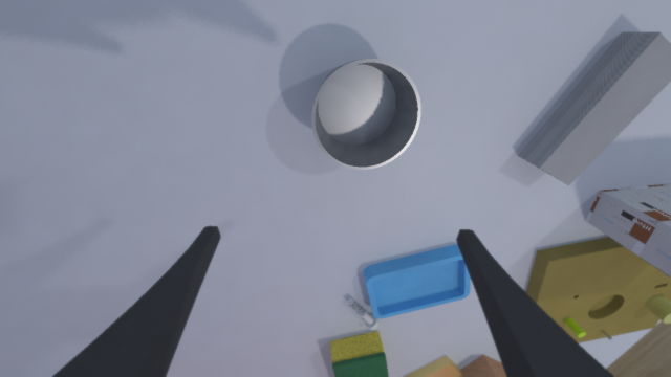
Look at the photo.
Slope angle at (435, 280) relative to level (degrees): 0
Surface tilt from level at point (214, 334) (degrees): 0
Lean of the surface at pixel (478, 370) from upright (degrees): 0
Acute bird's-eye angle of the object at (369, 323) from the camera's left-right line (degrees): 56
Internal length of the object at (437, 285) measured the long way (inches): 4
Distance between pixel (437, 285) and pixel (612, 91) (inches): 9
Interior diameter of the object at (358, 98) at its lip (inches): 3
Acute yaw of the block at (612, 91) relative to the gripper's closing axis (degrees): 62
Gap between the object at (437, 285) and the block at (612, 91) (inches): 4
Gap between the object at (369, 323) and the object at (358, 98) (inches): 7
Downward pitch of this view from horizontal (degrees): 61
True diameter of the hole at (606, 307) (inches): 2
